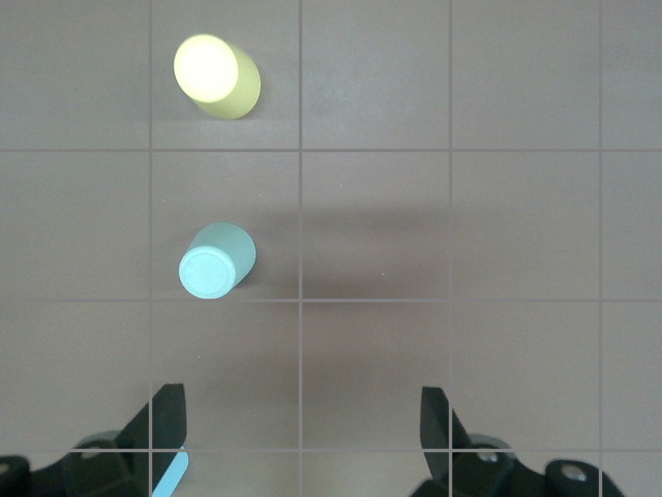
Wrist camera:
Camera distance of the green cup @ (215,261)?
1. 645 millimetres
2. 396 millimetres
2
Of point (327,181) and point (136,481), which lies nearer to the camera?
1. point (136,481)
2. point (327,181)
1
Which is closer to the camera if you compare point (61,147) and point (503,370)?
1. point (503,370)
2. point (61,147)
2
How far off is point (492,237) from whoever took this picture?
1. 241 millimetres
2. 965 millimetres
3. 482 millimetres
3
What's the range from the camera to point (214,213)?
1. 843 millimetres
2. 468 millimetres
2
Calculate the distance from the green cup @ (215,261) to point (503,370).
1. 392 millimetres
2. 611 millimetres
1
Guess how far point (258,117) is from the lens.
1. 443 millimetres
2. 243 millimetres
1
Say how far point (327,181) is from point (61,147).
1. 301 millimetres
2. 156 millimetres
1
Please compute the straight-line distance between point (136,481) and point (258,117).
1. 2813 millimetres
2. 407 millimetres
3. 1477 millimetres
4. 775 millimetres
2
